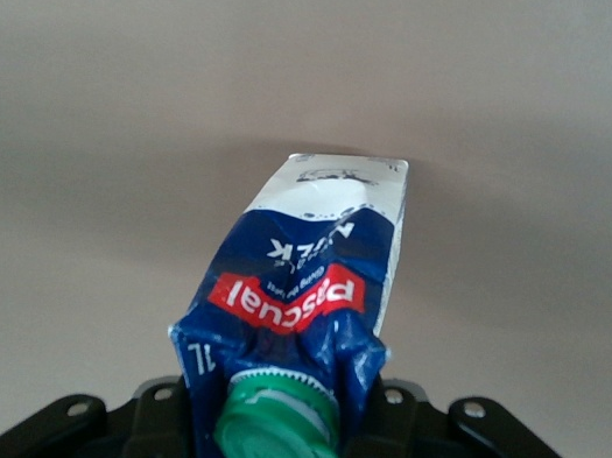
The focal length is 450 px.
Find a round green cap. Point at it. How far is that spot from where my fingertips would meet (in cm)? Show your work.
Where the fingertips would meet: at (290, 359), depth ≈ 16.4 cm
Round green cap: at (276, 427), depth ≈ 10.2 cm
Forward = object depth − fingertip depth = 10.2 − 16.4 = -6.2 cm
Right of the fingertips ≈ 0.1 cm
Down from the fingertips ≈ -0.7 cm
Straight-line distance = √(forward² + right² + down²) = √((-6.2)² + 0.1² + (-0.7)²) = 6.2 cm
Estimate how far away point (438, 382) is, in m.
0.389
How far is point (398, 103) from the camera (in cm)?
30.3
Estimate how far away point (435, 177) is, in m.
0.321
